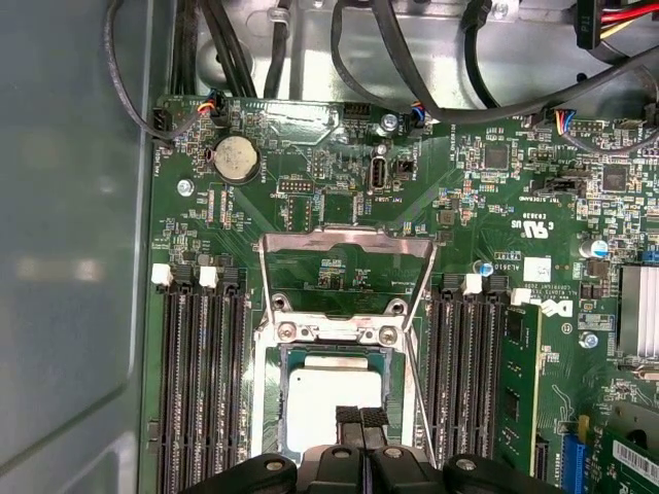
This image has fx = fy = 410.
How far from the camera would you say the spot at x=618, y=78 is?
[A] 10.4 cm
[B] 20.8 cm
[B] 20.8 cm
The spot at x=307, y=142 is how far from the camera?
[A] 19.2 cm
[B] 28.1 cm
[C] 40.9 cm
[D] 13.2 cm
[A] 19.2 cm
Looking at this photo, what's the depth of the spot at x=434, y=89?
[A] 12.6 cm
[B] 20.7 cm
[C] 34.2 cm
[D] 7.6 cm
[B] 20.7 cm
Is the spot at x=131, y=161 less than 8 cm out from the lens?
[A] No
[B] Yes
[A] No
Please report the distance between the lens and the spot at x=71, y=141.
[A] 25.2 cm
[B] 13.5 cm
[C] 46.9 cm
[B] 13.5 cm
what's the real distance the spot at x=71, y=141 to the spot at x=131, y=161
[A] 4.2 cm
[B] 2.1 cm
[A] 4.2 cm
how far the spot at x=410, y=415 from the spot at x=427, y=151
[A] 6.1 cm
[B] 1.5 cm
[C] 12.5 cm
[D] 3.0 cm
[C] 12.5 cm
Are the camera and the spot at x=427, y=151 separated by more than 30 cm?
[A] No
[B] Yes
[A] No
